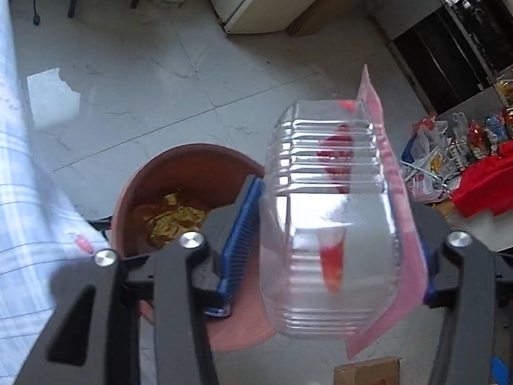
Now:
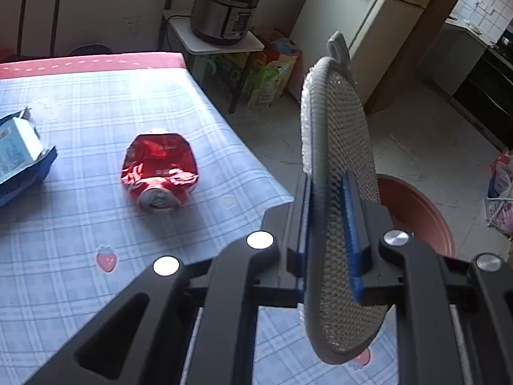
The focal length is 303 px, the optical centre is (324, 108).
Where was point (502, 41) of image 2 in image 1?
[463, 3]
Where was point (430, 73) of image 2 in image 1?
[376, 11]
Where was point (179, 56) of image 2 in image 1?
out of view
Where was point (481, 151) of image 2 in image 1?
[407, 106]
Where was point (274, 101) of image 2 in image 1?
[186, 1]
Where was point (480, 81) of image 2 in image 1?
[426, 35]
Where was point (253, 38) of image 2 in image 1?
out of view
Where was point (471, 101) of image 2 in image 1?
[410, 52]
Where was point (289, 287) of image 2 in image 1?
on the gripper
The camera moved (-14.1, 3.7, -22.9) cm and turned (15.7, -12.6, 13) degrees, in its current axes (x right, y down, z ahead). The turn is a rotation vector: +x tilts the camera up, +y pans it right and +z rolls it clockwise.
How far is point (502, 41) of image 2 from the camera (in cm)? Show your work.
Same point in image 1: (463, 3)
Lens distortion: too large to triangulate
Depth ≈ 288.9 cm
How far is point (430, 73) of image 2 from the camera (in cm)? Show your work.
Same point in image 1: (376, 11)
Lens distortion: too large to triangulate
Depth ≈ 326.1 cm
